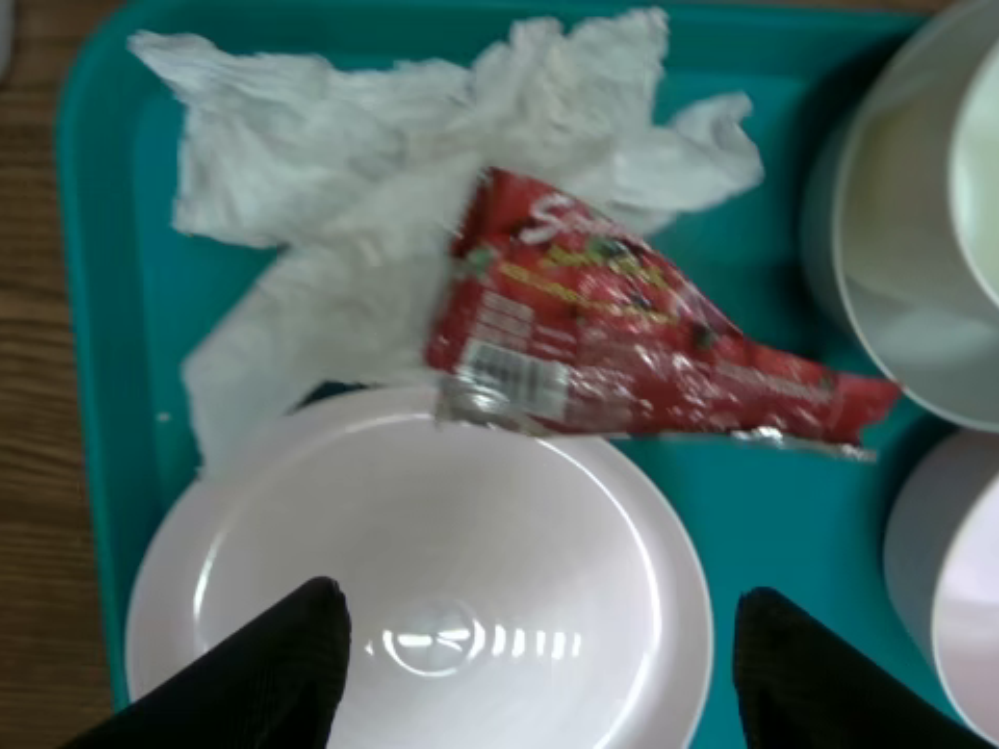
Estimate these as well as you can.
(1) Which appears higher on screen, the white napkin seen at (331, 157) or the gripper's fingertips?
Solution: the white napkin seen at (331, 157)
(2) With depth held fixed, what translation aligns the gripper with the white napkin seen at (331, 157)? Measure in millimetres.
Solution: left by 61 millimetres / up by 44 millimetres
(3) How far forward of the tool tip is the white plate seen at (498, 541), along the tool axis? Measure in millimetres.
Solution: about 109 millimetres
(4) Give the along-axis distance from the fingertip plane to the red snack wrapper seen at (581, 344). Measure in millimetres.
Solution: about 112 millimetres
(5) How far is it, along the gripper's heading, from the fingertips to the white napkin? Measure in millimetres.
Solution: about 130 millimetres
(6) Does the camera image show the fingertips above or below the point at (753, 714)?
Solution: above
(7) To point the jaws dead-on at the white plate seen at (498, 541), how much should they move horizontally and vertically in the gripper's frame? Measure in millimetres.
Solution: left by 15 millimetres / down by 78 millimetres
